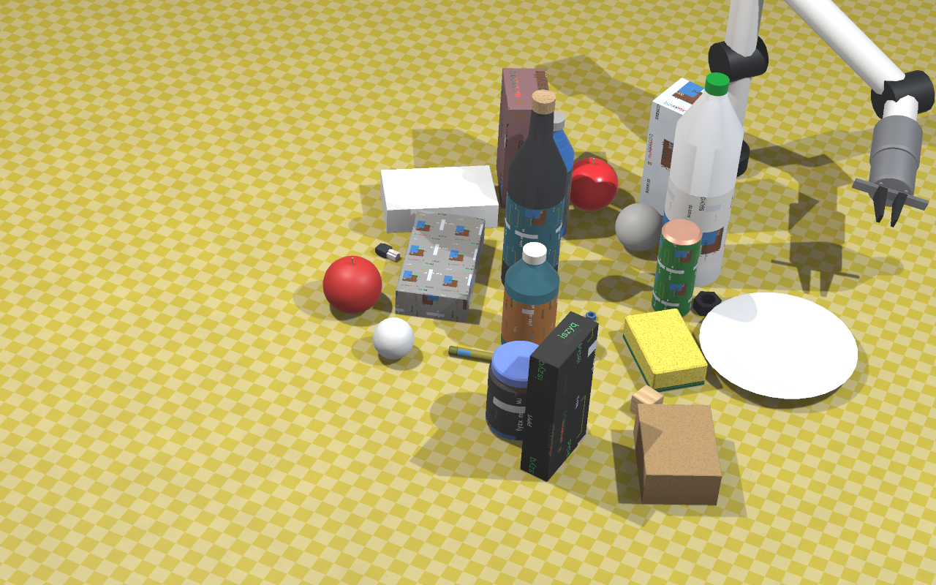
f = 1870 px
Prompt: Camera-wise, the surface at (118, 167) or the box at pixel (676, 454), which is closer? Reply in plain English.
Response: Weighing the surface at (118, 167) against the box at pixel (676, 454) for camera distance, the nearer is the box at pixel (676, 454).

Prompt: Camera-wise, the plug at pixel (387, 251) or the surface at (167, 23), which is closer? Reply in plain English.
Response: Weighing the plug at pixel (387, 251) against the surface at (167, 23) for camera distance, the nearer is the plug at pixel (387, 251).

Prompt: Camera-wise, the surface at (201, 485) or the surface at (383, 194), which is closer? Reply in plain English.
Response: Weighing the surface at (201, 485) against the surface at (383, 194) for camera distance, the nearer is the surface at (201, 485).

Prompt: Let me check the distance from the plug at pixel (387, 251) to the surface at (118, 167). Reply in plain English.
Response: The surface at (118, 167) lies at a distance from the plug at pixel (387, 251) of about 0.44 meters.

Prompt: Estimate the real-world distance between the sponge at pixel (665, 350) and the ball at pixel (393, 338). Reply in plain English.
Response: The actual distance between the sponge at pixel (665, 350) and the ball at pixel (393, 338) is close to 0.35 meters.

Prompt: Along the viewing direction, how far away is the sponge at pixel (665, 350)? Reply in plain English.
Response: The depth at the sponge at pixel (665, 350) is 2.40 meters.

